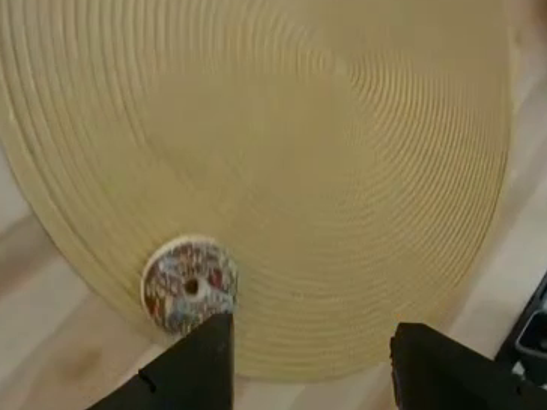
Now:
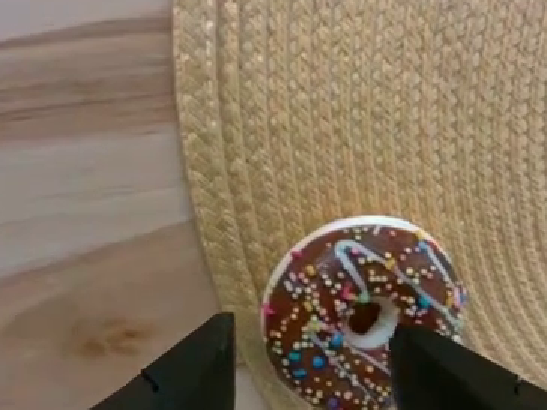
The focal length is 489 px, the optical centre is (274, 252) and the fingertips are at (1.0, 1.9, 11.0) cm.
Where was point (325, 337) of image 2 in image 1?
[176, 304]
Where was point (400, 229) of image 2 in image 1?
[181, 245]
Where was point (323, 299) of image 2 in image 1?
[166, 290]
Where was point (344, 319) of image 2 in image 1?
[180, 292]
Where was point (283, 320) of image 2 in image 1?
[155, 308]
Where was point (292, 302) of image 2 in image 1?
[154, 298]
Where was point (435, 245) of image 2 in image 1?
[201, 240]
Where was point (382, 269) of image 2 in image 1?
[183, 265]
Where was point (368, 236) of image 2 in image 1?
[169, 255]
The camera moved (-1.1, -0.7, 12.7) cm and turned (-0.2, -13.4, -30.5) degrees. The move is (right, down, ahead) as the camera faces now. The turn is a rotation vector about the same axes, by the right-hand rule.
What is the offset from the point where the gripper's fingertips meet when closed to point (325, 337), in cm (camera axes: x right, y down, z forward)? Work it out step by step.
Same point in image 1: (176, 304)
Lens distortion: small
Corrected for the turn = (176, 304) rotated by (0.2, 13.4, 30.5) degrees = (274, 275)
Shift in y = 275 - 337 = -62 px
Pixels from centre = 275 - 252 = 23 px
Depth = (focal length × move down - pixels from centre × move ahead) / shift = (489 × (-0.7) - 23 × 12.7) / (-62) = (-342.3 - 292.1) / (-62) = -634.4 / (-62) = 10.2 cm
Right of the camera = (x - centre x) × depth / focal length = (325 - 274) × 10.2 / 489 = 1.1 cm
Down from the camera = (y - centre y) × depth / focal length = (337 - 252) × 10.2 / 489 = 1.8 cm
From the fingertips = (right, down, depth) - fingertips = (1.1, 1.8, 10.2) - (1.0, 1.9, 11.0) = (0.1, -0.1, -0.8) cm
Would closing now pinch that exact spot? yes
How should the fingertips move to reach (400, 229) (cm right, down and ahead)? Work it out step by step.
Same point in image 1: (181, 245)
Lens distortion: small
Corrected for the turn = (181, 245) rotated by (0.2, 13.4, 30.5) degrees = (308, 227)
Shift in x = 308 - 400 = -92 px
Pixels from centre = 308 - 274 = 34 px
Depth = (focal length × move right - pixels from centre × move ahead) / shift = (489 × (-1.1) - 34 × 12.7) / (-92) = (-537.9 - 431.8) / (-92) = -969.7 / (-92) = 10.5 cm
Right of the camera = (x - centre x) × depth / focal length = (400 - 274) × 10.5 / 489 = 2.7 cm
Down from the camera = (y - centre y) × depth / focal length = (229 - 252) × 10.5 / 489 = -0.5 cm
From the fingertips = (right, down, depth) - fingertips = (2.7, -0.5, 10.5) - (1.0, 1.9, 11.0) = (1.7, -2.4, -0.5) cm
Would closing now pinch that exact spot? no
